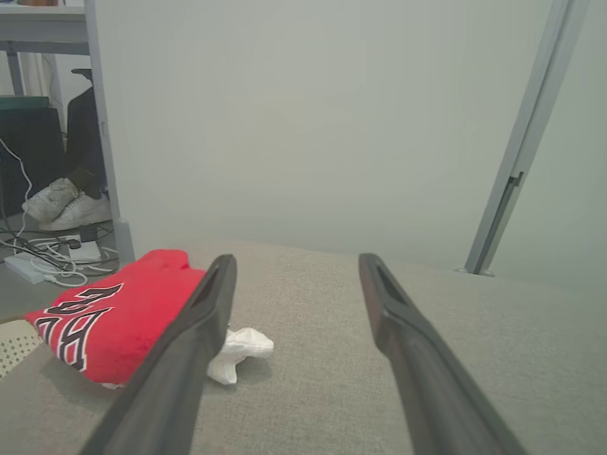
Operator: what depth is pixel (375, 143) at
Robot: 739 mm
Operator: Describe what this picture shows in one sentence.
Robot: A two-fingered gripper faces a carpeted floor with a red item with black and white lettering and a crumpled white piece beside it, in front of a white panel, with a person's feet and some cables visible at the left.
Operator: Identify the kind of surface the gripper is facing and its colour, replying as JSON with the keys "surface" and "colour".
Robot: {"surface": "carpeted floor", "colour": "grey"}
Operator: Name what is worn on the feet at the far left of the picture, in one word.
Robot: Shoes
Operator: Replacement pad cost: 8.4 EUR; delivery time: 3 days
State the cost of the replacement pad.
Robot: 8.4 EUR
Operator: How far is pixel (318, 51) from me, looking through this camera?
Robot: 685 mm
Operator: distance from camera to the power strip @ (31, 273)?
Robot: 998 mm
